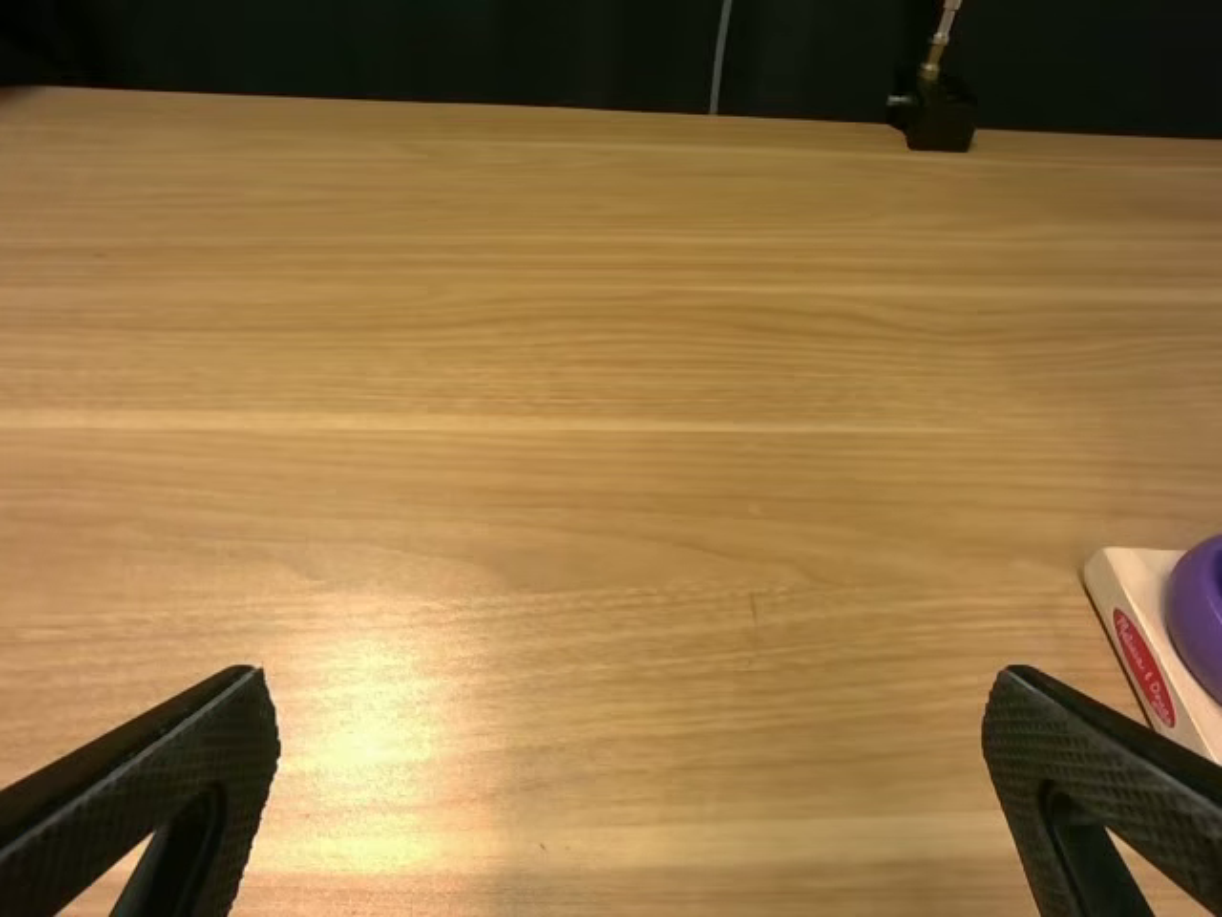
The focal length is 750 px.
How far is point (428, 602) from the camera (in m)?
0.244
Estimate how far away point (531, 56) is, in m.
0.557
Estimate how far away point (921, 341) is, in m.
0.369
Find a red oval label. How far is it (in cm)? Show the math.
Location: (1142, 669)
Edges: (1114, 610), (1172, 726)
Apparent size = √((1172 − 1114)² + (726 − 610)²) = 130 px
Real size ≈ 3.8 cm
Depth = focal length × real size / apparent size = 750 × 3.8 / 130 = 21.9 cm
